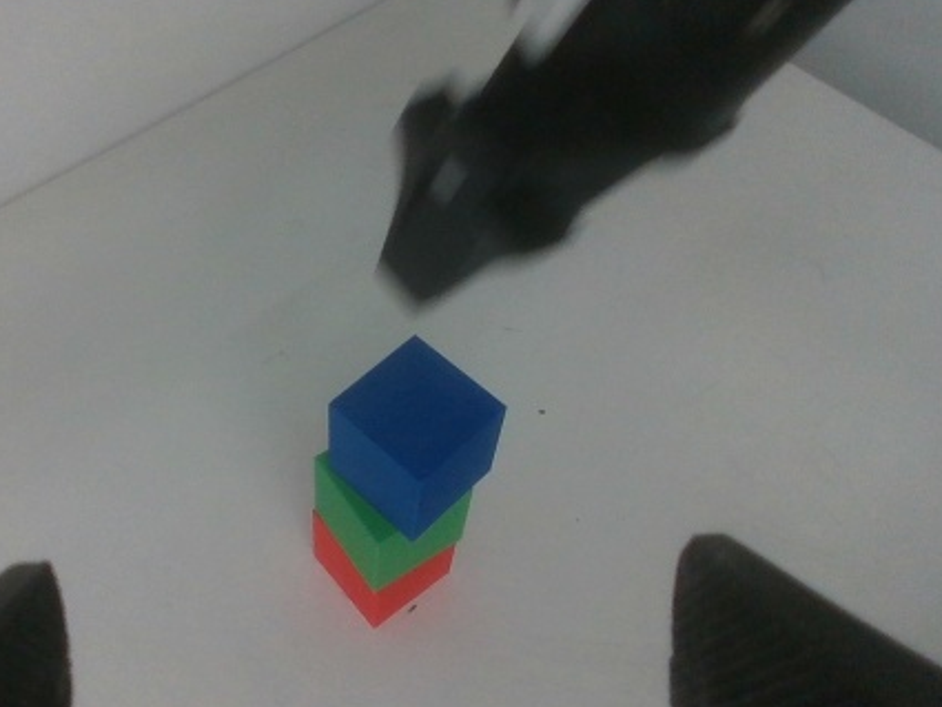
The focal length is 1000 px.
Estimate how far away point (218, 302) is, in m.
0.628
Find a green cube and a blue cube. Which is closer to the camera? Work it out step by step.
Green cube: at (382, 555), depth: about 42.1 cm
Blue cube: at (413, 417), depth: about 38.1 cm
Comparison: 38.1 < 42.1
Answer: blue cube
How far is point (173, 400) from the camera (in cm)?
58.0
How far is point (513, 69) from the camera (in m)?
0.256
